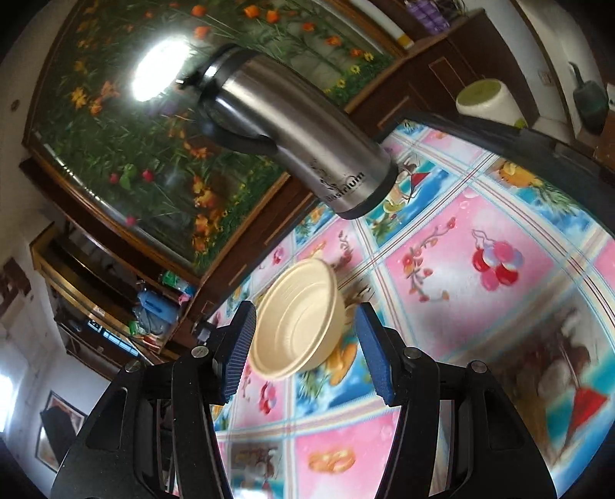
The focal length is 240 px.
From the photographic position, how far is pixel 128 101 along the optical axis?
0.813 m

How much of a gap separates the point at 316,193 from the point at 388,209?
0.107 metres

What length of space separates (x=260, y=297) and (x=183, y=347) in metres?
1.996

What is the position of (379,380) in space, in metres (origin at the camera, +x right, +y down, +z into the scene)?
(0.028, 0.048, 0.076)

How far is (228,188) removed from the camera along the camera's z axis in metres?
1.192

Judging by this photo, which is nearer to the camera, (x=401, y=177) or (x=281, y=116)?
(x=281, y=116)

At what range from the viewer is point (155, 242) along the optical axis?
1341 mm

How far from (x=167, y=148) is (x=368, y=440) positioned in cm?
134.4

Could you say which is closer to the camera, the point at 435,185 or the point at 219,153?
the point at 435,185

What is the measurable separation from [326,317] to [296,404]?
114 millimetres

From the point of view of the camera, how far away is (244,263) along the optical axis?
1368 millimetres

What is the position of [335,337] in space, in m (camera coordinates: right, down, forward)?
(0.030, 0.083, 0.217)

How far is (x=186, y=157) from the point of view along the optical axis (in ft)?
3.453

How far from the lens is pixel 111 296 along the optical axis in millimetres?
1700

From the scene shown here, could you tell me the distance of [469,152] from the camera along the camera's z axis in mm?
209

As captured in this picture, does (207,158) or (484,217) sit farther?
(207,158)

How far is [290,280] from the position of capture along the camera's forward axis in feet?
1.002
